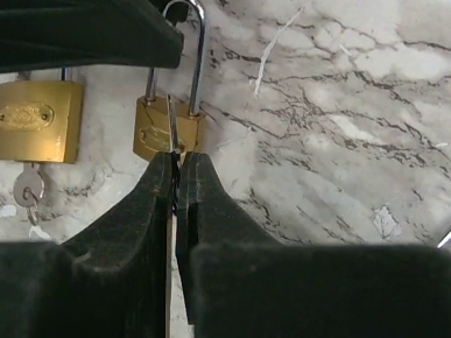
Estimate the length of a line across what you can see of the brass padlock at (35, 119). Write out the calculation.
Actual size ≈ 3.9 cm
Endpoints: (32, 162), (39, 81)
Size in the image = √((39 − 32)² + (162 − 81)²) = 81 px
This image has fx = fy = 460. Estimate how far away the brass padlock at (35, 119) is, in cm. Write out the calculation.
Distance from the camera = focal length × actual size ÷ size in the image = 460 × 3.9 ÷ 81 = 22.1 cm
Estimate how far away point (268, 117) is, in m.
0.19
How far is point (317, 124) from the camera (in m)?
0.19
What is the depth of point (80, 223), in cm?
21.5
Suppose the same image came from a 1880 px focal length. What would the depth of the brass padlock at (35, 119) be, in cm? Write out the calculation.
Distance from the camera = focal length × actual size ÷ size in the image = 1880 × 3.9 ÷ 81 = 90.5 cm
